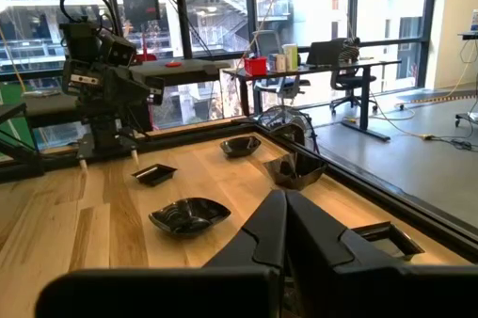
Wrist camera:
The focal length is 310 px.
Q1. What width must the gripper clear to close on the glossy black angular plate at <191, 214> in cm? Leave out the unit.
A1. 8.1

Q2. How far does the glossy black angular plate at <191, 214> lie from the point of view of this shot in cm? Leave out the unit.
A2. 42.1

